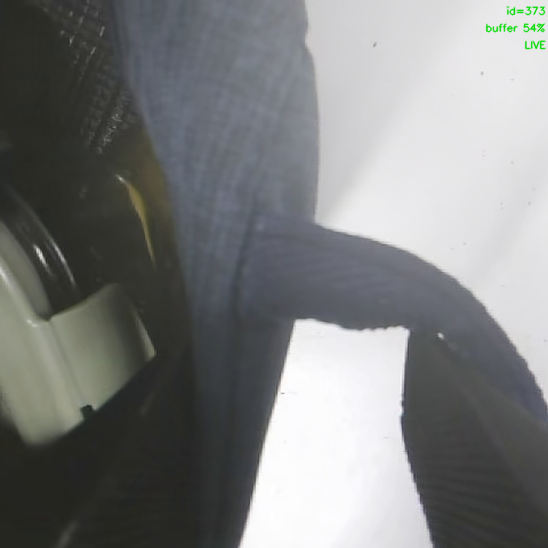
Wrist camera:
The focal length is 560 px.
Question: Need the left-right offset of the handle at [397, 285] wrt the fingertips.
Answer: right by 0.7 inches

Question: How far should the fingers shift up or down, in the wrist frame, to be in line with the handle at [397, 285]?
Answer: up by 1.1 inches

